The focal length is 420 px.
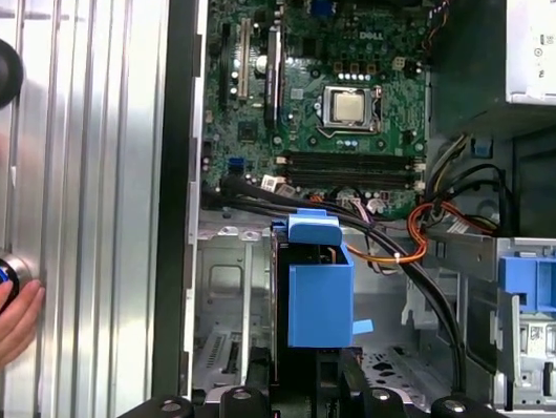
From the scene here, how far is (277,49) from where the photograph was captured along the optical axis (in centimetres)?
37.9

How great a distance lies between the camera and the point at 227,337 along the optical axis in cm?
43.7

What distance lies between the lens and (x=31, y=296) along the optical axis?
0.439 m

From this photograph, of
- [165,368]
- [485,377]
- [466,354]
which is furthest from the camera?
[466,354]

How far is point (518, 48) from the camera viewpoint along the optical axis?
316 mm

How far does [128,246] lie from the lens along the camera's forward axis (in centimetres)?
45.8

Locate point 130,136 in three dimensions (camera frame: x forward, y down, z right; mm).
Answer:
(459, -81, -164)

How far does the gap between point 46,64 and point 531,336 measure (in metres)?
0.538

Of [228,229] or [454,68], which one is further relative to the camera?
[454,68]

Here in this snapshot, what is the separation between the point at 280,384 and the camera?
0.425ft

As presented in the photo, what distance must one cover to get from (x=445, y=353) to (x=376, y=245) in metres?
0.120

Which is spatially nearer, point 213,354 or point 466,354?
point 466,354

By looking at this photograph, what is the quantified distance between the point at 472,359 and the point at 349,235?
6.83 inches

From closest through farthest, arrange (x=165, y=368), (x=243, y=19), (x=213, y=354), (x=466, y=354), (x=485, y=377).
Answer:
(x=165, y=368), (x=485, y=377), (x=466, y=354), (x=213, y=354), (x=243, y=19)

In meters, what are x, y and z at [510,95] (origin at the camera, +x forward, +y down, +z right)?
(0.315, -0.088, 0.180)

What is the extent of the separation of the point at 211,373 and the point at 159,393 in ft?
0.190

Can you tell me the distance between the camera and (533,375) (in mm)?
310

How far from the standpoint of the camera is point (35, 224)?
45.7 cm

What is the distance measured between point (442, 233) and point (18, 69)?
1.583ft

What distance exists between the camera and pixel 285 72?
44.9cm

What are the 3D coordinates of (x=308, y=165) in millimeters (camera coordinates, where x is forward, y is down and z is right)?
(444, -47, 33)

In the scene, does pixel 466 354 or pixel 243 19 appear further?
pixel 243 19

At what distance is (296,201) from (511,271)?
0.592 ft
